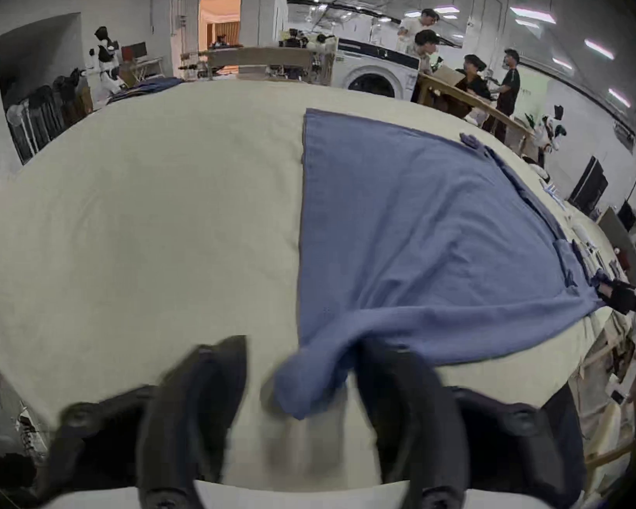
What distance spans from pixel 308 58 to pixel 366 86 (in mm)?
431

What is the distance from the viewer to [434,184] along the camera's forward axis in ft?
0.913

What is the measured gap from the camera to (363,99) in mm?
650

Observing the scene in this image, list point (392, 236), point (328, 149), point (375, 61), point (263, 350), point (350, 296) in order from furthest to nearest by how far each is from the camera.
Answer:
point (375, 61) > point (328, 149) > point (392, 236) > point (350, 296) > point (263, 350)

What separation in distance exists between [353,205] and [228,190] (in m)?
0.130

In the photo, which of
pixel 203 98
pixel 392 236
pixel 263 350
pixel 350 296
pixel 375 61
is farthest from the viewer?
pixel 375 61

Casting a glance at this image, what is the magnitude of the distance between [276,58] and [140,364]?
1.618 meters

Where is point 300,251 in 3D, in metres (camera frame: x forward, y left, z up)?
(0.177, 0.014, 0.002)

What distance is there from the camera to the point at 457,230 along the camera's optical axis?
0.750ft

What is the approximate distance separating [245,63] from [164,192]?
1.482m

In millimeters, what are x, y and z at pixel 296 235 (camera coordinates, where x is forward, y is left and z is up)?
(186, 18, 16)

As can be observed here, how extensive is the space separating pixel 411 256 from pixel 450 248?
57mm

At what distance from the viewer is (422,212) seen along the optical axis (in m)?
0.237

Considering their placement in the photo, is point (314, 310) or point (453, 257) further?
point (453, 257)

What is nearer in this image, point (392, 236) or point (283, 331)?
point (283, 331)

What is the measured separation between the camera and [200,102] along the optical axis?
417 mm

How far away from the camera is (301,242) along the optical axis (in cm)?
18.3

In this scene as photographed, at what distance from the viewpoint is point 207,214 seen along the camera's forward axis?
0.600ft

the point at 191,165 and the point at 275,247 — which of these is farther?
the point at 191,165

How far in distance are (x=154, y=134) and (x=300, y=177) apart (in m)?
0.294

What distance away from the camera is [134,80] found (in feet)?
6.890

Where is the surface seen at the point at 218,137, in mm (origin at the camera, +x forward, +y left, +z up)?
(281, 149, 177)

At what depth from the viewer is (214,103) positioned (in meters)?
0.410
